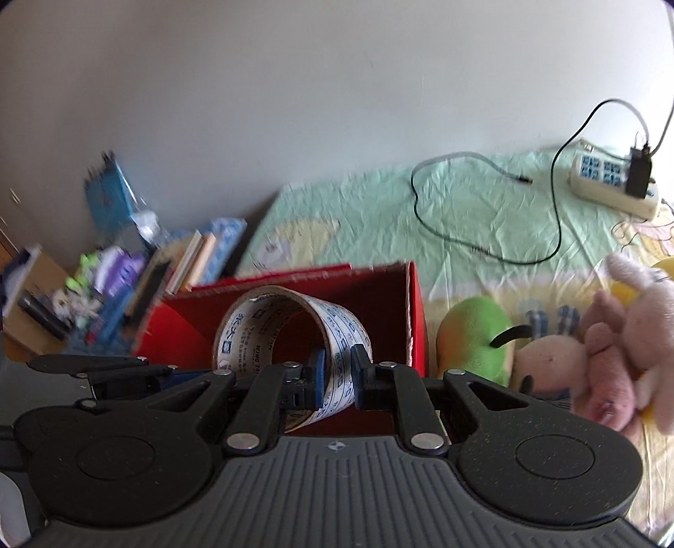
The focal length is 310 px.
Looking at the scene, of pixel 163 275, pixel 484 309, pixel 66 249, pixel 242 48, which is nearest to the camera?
pixel 484 309

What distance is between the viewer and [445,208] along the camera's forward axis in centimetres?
42.6

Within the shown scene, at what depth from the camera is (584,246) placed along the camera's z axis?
29.7cm

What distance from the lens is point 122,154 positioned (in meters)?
0.630

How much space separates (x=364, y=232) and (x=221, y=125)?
37.6 centimetres

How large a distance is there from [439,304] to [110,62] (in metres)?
0.808

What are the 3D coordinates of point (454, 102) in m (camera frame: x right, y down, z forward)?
(0.192, -0.278, 0.437)

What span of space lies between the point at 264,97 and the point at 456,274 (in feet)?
1.462

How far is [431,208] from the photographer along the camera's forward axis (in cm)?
43.6

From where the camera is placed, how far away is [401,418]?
0.212 feet

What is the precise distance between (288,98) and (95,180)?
24.00 inches

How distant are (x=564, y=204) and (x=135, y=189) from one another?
0.943 m

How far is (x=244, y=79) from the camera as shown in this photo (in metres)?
0.474

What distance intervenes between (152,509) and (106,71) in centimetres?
82.8

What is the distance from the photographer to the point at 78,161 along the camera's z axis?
0.661 meters

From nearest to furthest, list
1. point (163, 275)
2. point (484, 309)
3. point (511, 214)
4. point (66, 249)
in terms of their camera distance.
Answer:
point (484, 309)
point (511, 214)
point (163, 275)
point (66, 249)

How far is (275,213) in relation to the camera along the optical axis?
0.563m

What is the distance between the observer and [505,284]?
12.11 inches

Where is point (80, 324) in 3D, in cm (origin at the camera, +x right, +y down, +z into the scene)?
(-62.4, 12.7, 56.9)

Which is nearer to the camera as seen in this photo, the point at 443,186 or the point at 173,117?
the point at 443,186

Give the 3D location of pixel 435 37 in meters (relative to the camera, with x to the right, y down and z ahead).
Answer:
(0.150, -0.357, 0.363)

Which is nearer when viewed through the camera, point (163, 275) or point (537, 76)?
point (537, 76)
